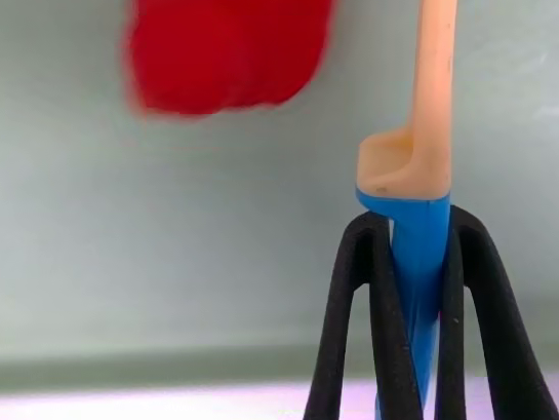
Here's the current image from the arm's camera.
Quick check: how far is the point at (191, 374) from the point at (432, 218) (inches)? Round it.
5 in
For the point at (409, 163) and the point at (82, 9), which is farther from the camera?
the point at (82, 9)
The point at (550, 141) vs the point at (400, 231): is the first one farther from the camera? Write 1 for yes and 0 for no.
1
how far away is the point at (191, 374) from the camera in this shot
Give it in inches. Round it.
9 in
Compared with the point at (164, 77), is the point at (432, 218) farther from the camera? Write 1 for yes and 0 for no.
0
